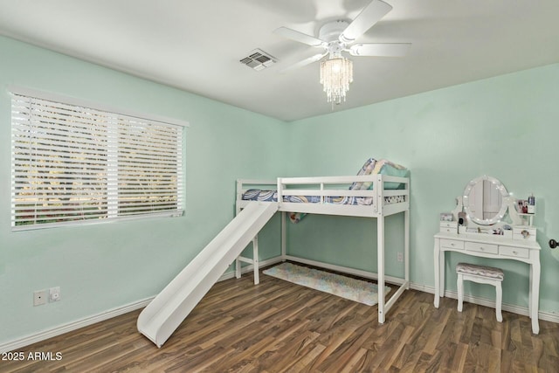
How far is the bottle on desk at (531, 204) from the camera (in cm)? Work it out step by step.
Opposite edges: (531, 194), (531, 214)
Real span ~ 18.6 cm
Apparent span = 214 - 194 = 20 px
Focal length ~ 270 px
Depth = focal length * real span / apparent span = 270 * 18.6 / 20 = 251.1 cm
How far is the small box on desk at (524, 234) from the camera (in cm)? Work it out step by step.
Opposite edges: (512, 231), (536, 234)
Real span ~ 23.1 cm
Apparent span = sqrt((536 - 512)**2 + (234 - 231)**2) = 24 px
Depth = focal length * real span / apparent span = 270 * 23.1 / 24 = 259.9 cm
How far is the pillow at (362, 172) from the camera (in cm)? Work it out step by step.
Opposite edges: (373, 157), (355, 189)
Real span ~ 39.2 cm
Apparent span = sqrt((373 - 355)**2 + (189 - 157)**2) = 37 px
Depth = focal length * real span / apparent span = 270 * 39.2 / 37 = 286.1 cm
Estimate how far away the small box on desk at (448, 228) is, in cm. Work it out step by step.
Opposite edges: (439, 227), (457, 227)
Real span ~ 19.9 cm
Apparent span = 457 - 439 = 18 px
Depth = focal length * real span / apparent span = 270 * 19.9 / 18 = 298.5 cm
